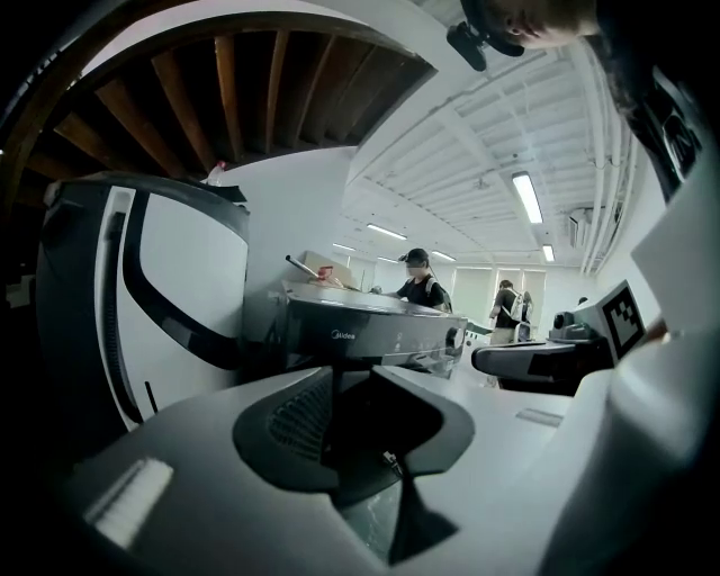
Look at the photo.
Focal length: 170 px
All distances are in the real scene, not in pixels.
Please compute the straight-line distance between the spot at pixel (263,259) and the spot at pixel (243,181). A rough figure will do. around 78 cm
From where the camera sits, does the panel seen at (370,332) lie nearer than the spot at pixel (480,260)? yep
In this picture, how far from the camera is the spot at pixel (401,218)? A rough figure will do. around 388 cm
